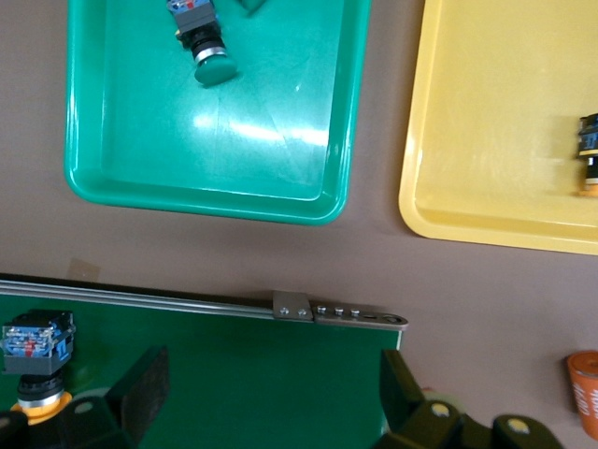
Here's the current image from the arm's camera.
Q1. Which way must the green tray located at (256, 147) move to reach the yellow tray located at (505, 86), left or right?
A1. right

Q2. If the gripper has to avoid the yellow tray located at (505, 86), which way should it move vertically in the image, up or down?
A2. down

